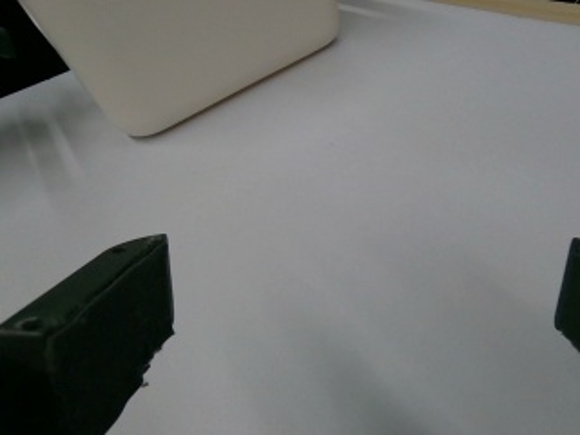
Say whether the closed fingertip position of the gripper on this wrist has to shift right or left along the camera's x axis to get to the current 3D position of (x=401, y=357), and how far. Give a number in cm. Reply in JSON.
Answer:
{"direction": "right", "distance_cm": 2.9}

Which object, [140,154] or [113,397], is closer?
[113,397]

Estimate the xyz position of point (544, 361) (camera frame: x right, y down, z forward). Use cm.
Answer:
(9.9, 5.6, 14.5)

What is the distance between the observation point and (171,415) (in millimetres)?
176

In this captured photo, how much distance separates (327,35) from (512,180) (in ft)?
0.82

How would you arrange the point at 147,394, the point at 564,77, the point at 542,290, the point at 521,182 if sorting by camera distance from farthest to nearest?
the point at 564,77 → the point at 521,182 → the point at 147,394 → the point at 542,290

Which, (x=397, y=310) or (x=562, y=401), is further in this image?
(x=397, y=310)

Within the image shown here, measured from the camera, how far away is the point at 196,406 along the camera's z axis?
175 mm

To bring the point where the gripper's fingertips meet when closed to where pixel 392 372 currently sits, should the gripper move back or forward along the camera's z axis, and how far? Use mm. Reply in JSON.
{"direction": "forward", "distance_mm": 49}

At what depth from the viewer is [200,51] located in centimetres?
32.9

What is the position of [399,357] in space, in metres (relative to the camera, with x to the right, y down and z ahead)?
(0.047, 0.060, 0.163)

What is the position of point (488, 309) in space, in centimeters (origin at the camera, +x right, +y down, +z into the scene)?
(8.7, 4.0, 16.6)

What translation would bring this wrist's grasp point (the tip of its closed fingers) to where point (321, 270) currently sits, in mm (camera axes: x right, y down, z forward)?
(-2, 22, 96)

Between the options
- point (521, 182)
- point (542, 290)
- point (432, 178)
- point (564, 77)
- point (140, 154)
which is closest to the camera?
point (542, 290)

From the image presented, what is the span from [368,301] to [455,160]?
11.2 cm

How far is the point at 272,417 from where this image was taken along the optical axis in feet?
0.53

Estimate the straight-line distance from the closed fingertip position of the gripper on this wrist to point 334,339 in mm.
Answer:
83

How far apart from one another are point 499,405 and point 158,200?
24.2cm

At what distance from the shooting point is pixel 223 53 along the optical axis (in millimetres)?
339

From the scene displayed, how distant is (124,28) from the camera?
0.960 feet

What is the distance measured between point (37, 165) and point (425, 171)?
13.45 inches

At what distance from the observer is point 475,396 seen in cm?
14.4

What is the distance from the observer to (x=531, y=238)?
18.3cm

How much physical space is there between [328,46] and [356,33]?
0.110 feet

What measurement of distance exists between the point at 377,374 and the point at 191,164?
0.22 meters

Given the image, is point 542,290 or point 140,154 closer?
point 542,290

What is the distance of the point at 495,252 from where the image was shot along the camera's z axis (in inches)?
7.25
